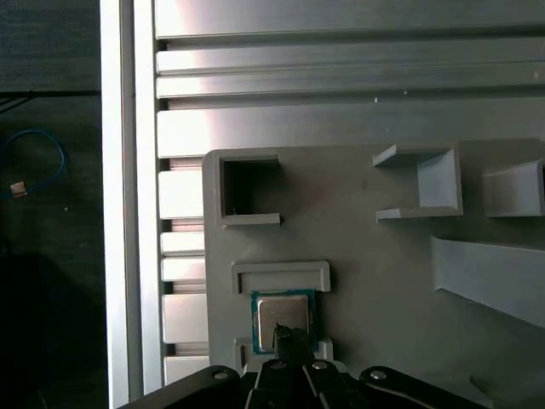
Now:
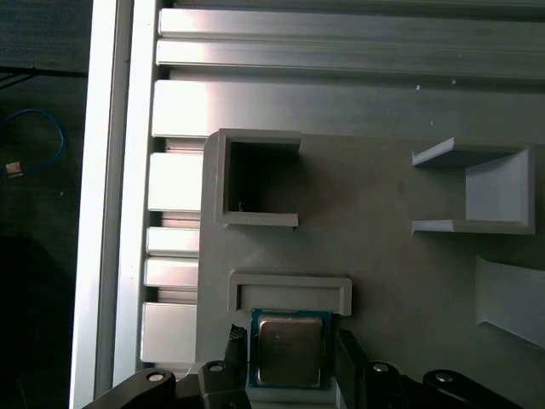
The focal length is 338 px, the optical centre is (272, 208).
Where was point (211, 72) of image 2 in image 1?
[203, 100]
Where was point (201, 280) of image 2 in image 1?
[208, 273]
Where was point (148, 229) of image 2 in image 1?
[161, 235]
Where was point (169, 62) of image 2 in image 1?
[167, 96]
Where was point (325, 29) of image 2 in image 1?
[294, 58]
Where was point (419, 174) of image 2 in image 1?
[379, 172]
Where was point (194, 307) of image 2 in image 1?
[204, 295]
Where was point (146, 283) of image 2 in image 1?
[163, 279]
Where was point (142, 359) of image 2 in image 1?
[165, 341]
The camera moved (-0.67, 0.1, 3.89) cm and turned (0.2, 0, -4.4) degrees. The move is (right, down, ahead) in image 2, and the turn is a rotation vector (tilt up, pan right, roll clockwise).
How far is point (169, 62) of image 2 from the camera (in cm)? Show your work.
Match in image 1: (167, 96)
Lens distortion: small
Without the rotation = (167, 96) rotated by (-0.2, 0, 4.4) degrees = (176, 90)
Shift in y = 90 - 62 = 28 px
Pixels from centre = 90 - 208 = -118 px
Depth = (focal length * move down - pixels from centre * move ahead) / shift = (338 * 0.1 - (-118) * 3.89) / 28 = (33.8 - (-459.02)) / 28 = 492.82 / 28 = 17.6 cm
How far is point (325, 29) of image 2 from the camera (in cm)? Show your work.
Match in image 1: (294, 58)
Lens distortion: small
Without the rotation = (294, 58) rotated by (-0.2, 0, 4.4) degrees = (305, 62)
Shift in y = 62 - 29 = 33 px
Pixels from centre = 62 - 208 = -146 px
Depth = (focal length * move down - pixels from centre * move ahead) / shift = (338 * 0.1 - (-146) * 3.89) / 33 = (33.8 - (-567.94)) / 33 = 601.74 / 33 = 18.2 cm
